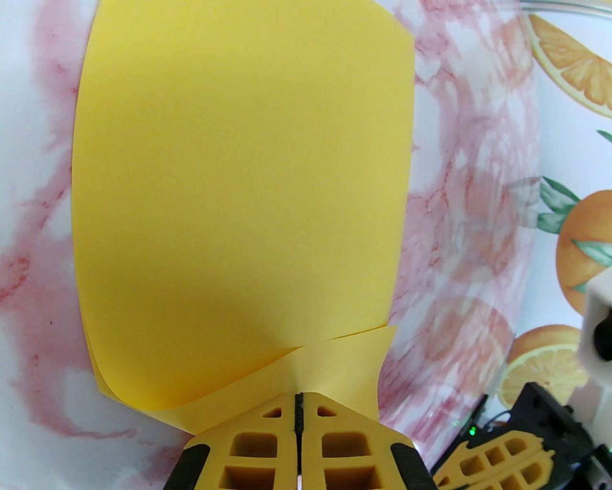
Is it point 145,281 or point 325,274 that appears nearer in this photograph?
point 145,281

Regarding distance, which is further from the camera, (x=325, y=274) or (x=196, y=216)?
(x=325, y=274)

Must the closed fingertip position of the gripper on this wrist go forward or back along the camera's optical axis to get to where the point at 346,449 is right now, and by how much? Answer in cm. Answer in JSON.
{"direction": "back", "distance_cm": 2.0}

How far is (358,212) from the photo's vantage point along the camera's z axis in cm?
9.4

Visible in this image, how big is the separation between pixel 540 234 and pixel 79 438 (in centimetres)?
69.3

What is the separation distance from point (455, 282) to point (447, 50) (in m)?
0.12

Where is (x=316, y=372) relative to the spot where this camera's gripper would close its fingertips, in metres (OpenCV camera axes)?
(0.011, -0.007, 0.004)

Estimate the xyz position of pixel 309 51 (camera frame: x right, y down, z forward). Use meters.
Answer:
(0.003, -0.049, 0.071)

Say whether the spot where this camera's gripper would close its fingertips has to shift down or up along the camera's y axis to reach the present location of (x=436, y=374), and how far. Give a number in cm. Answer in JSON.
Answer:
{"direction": "down", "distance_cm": 3.8}

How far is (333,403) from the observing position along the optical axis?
0.08 m

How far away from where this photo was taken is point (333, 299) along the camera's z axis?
9.4 cm

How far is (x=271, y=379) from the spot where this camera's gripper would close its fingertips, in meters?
0.01

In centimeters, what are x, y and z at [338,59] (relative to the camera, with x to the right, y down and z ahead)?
(1.2, -5.2, 7.8)

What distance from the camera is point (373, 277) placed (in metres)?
0.11

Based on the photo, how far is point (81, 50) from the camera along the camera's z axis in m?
0.04

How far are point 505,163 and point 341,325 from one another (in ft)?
0.71

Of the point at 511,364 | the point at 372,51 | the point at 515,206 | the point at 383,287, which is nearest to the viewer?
the point at 372,51

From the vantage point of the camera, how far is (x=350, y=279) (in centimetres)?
9.8

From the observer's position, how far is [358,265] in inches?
3.90

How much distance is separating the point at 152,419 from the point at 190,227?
0.05 metres

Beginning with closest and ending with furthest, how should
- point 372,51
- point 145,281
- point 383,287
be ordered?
point 145,281
point 372,51
point 383,287

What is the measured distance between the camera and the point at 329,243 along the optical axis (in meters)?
0.09

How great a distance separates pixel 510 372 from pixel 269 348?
0.77 m

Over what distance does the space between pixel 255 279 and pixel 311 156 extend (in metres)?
0.03

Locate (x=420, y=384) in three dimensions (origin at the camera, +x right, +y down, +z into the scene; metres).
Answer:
(0.074, 0.082, 0.169)

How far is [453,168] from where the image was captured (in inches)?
5.45

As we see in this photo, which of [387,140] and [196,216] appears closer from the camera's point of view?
[196,216]
